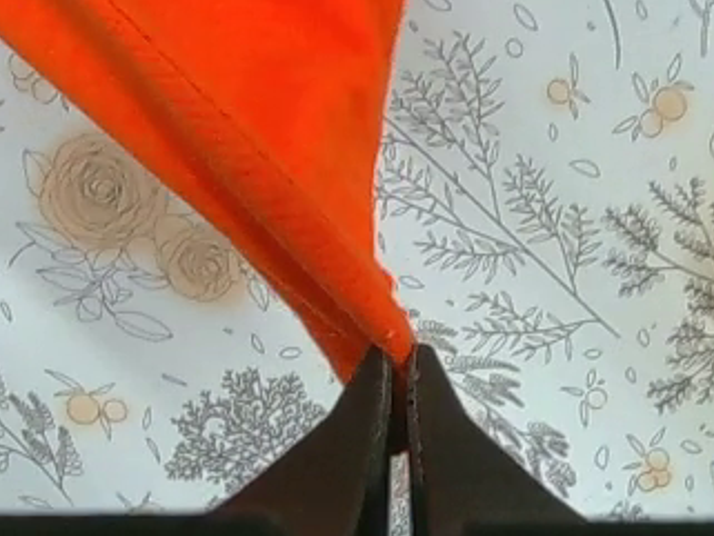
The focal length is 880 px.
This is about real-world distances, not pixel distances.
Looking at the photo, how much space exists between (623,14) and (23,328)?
0.238 metres

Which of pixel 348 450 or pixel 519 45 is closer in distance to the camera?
pixel 348 450

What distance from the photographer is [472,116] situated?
1.009 feet

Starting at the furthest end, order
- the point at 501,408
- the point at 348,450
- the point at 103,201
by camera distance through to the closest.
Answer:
the point at 501,408, the point at 103,201, the point at 348,450

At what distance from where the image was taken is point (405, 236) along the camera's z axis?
313 millimetres

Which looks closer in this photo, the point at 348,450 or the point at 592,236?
the point at 348,450

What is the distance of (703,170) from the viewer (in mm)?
318

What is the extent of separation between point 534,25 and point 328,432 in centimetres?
23.5

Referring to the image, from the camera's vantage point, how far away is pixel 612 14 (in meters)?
0.305

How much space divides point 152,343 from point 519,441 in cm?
14.0

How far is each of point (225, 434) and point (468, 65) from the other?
0.518 ft

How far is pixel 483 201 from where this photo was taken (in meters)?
0.313

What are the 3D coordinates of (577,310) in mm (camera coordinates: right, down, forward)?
(82, 16, 323)

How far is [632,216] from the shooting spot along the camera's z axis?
0.319 meters

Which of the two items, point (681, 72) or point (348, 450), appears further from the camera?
point (681, 72)

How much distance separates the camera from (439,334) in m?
0.320

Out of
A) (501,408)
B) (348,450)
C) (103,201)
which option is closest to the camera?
(348,450)

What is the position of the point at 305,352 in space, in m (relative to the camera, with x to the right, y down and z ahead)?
(-0.018, 0.030, 0.317)

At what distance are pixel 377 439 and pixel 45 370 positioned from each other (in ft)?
0.778

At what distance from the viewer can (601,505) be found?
337 millimetres

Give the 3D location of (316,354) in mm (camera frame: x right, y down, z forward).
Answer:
(-14, 31, 318)

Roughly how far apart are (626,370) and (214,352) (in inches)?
6.06

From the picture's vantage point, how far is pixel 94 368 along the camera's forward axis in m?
0.312
